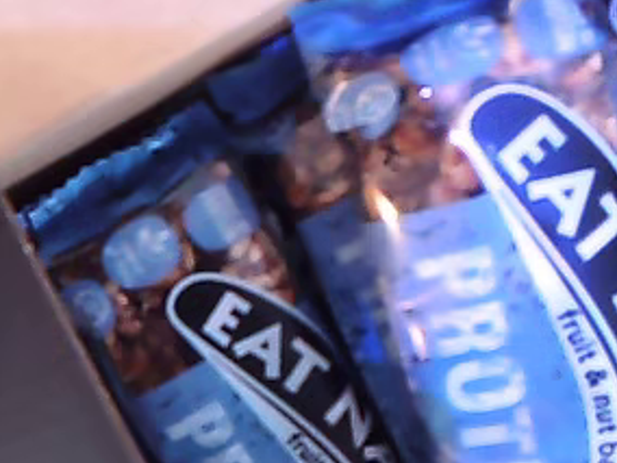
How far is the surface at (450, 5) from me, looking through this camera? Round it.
Close to 6 in.

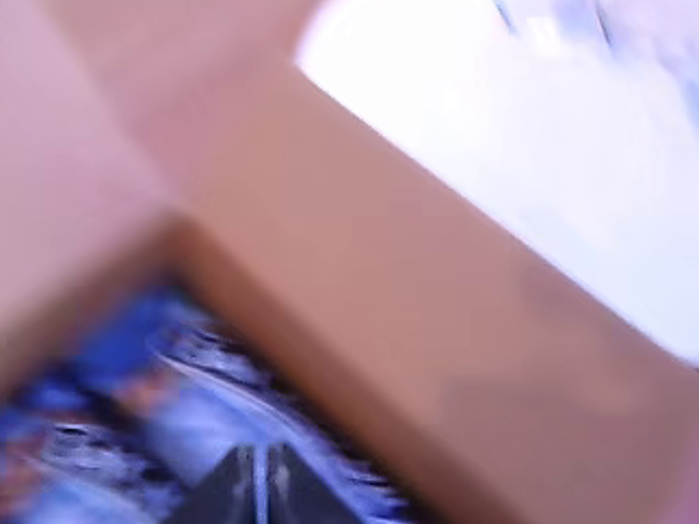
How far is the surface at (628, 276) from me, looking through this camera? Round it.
Close to 14 in.

